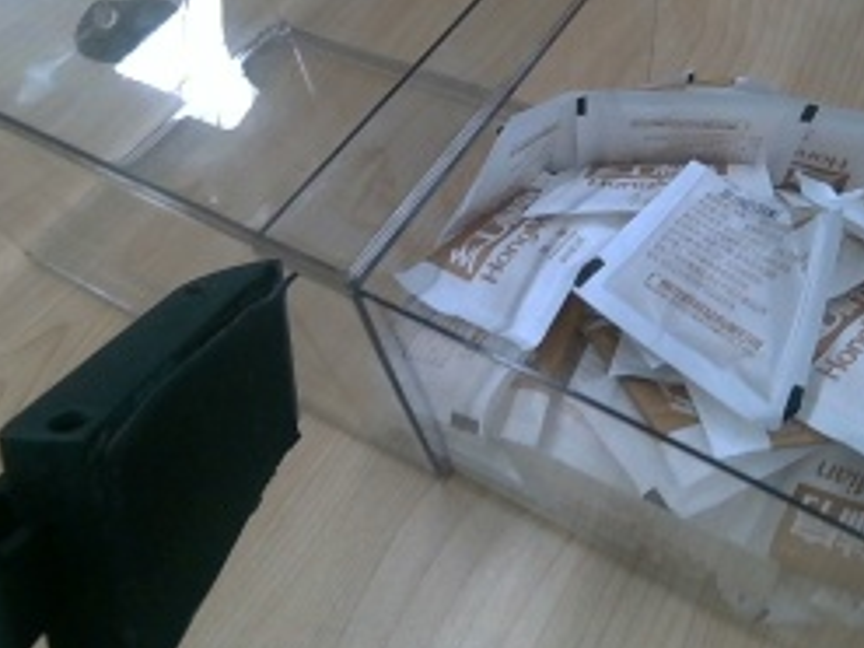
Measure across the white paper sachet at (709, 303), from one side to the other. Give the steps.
Actual size ≈ 4.6 cm
Edges: (674, 365), (767, 204)
Size in pixels = sqrt((767 - 674)^2 + (365 - 204)^2) = 186 px
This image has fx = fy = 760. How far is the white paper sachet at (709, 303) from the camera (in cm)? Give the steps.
Distance from the camera = focal length * actual size / size in pixels = 760 * 4.6 / 186 = 18.8 cm
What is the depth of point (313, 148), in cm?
31.2
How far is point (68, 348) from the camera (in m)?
0.261
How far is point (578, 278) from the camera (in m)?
0.199
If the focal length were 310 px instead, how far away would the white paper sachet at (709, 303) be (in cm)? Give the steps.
Distance from the camera = focal length * actual size / size in pixels = 310 * 4.6 / 186 = 7.7 cm
